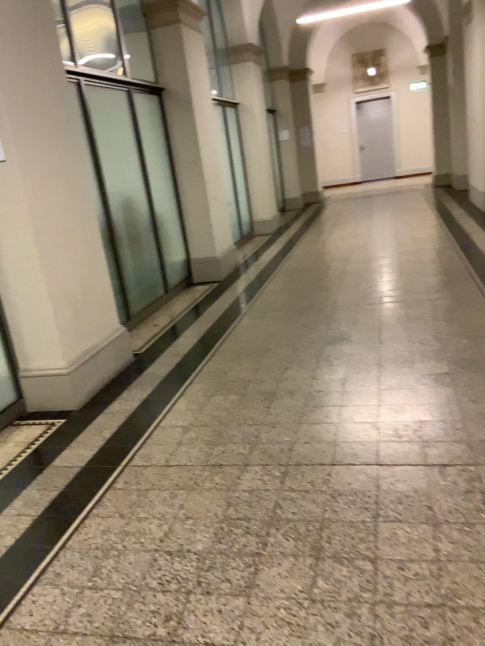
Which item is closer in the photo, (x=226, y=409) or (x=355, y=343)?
(x=226, y=409)

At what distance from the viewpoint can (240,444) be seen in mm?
2915

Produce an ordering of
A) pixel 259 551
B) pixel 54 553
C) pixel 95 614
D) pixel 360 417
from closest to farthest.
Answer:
pixel 95 614
pixel 259 551
pixel 54 553
pixel 360 417

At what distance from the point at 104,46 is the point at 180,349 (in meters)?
2.65

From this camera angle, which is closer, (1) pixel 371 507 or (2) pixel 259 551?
(2) pixel 259 551

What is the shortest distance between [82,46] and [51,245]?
199 centimetres

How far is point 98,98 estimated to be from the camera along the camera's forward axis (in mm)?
4847

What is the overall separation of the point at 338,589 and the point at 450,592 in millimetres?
344

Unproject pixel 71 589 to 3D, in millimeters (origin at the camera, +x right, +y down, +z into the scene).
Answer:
(-607, 944, 2064)

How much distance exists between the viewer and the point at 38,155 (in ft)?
11.3

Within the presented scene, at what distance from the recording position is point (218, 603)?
190cm

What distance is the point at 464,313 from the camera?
436 cm

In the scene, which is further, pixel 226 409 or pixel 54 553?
pixel 226 409

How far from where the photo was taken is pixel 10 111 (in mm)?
3258

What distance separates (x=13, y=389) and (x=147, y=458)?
4.35ft

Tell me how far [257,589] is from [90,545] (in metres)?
0.74

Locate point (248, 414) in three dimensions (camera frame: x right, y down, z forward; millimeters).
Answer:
(34, 511, 3239)

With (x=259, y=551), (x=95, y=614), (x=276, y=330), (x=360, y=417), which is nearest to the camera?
(x=95, y=614)

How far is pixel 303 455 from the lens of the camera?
8.97ft

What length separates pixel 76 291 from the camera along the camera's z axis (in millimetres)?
3783

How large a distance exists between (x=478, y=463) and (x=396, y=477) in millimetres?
358

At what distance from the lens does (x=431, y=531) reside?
2085 millimetres

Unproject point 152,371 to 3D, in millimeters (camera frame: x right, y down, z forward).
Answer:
(-634, 341, 4126)
